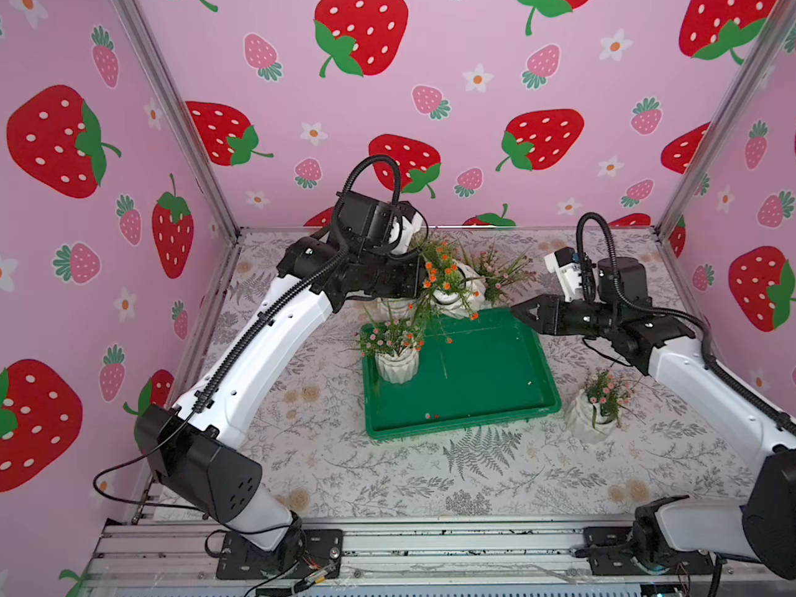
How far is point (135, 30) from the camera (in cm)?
83.4
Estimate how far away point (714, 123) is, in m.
1.016
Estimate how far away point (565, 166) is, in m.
1.121
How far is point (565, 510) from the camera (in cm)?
80.2
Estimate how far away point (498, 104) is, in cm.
99.9
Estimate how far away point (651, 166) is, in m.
1.119
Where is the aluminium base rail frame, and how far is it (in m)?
(548, 555), 0.764 m
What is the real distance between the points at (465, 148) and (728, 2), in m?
0.564
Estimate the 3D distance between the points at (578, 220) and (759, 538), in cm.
43.4
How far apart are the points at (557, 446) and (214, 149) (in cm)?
100.0
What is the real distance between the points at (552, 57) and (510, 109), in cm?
13.4
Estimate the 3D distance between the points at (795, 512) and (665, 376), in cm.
18.9
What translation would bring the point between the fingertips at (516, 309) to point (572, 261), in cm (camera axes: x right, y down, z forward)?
8.1, -8.6, -6.5
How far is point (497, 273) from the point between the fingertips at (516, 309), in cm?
15.5
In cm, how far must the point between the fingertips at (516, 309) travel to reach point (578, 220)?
20.3
